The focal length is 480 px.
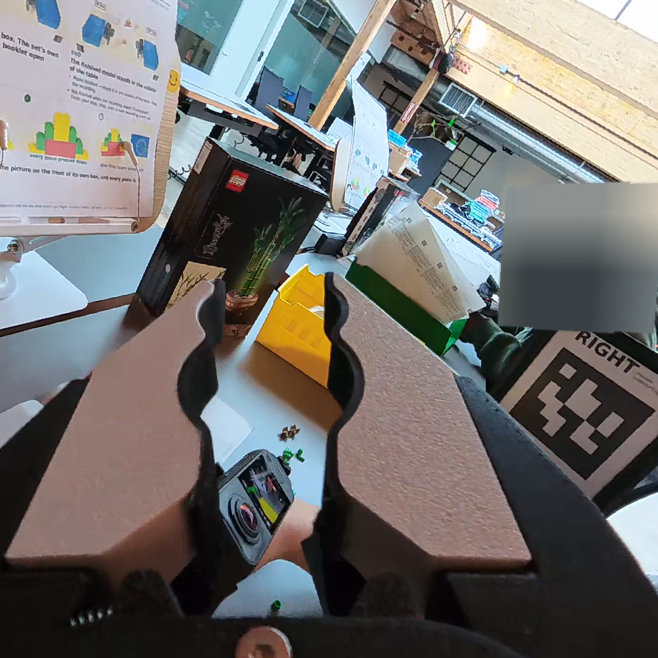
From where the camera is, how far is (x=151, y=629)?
0.051 metres

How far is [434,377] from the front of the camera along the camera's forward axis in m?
0.097

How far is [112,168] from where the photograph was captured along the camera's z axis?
50.0cm

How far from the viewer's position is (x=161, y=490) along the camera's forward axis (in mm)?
70

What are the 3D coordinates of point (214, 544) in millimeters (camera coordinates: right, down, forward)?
(-54, 100, 219)

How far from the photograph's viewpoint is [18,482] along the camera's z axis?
6.9 centimetres

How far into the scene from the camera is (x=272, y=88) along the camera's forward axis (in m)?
4.777

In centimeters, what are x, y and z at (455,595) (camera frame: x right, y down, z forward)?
(1.5, 3.3, 6.2)

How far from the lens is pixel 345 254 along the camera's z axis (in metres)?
1.476

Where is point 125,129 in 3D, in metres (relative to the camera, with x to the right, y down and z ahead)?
(-0.226, -0.220, 0.501)

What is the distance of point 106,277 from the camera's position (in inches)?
26.73

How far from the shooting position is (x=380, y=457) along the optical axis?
79 mm
